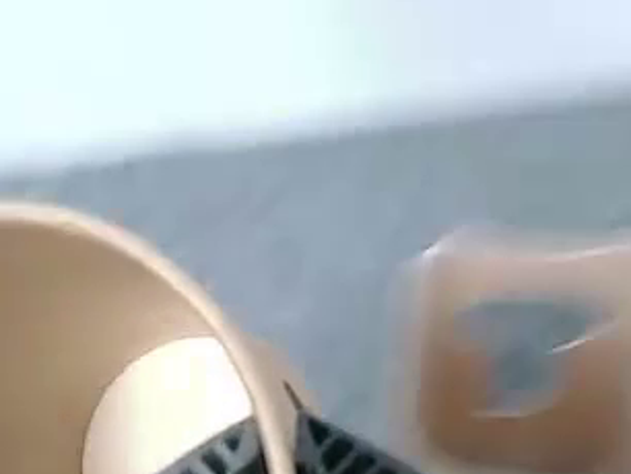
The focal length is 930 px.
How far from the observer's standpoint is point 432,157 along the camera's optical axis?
1.570ft

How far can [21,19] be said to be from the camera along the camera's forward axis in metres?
0.457

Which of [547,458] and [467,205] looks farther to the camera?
[467,205]

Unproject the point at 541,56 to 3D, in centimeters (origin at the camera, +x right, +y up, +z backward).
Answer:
(11.8, 9.4, -48.9)

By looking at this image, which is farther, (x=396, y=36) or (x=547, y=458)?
(x=396, y=36)

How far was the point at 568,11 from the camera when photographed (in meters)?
0.464

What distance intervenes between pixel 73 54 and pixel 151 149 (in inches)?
2.36

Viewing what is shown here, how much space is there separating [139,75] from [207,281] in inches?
4.68

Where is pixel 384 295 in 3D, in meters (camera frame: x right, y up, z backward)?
(0.033, -0.028, -0.437)

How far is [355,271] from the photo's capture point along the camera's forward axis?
44.6 cm

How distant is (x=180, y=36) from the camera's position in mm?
468

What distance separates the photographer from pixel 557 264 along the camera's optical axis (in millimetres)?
292

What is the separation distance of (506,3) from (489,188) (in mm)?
90

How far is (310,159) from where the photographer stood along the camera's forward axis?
0.485 meters

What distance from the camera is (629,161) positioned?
466mm

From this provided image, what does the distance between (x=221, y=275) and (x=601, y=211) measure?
18.7cm

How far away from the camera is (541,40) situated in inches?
18.91

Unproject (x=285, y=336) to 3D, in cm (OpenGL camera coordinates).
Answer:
(-1.4, -4.6, -43.0)

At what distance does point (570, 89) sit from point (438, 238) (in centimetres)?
11.7

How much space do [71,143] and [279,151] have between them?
112mm
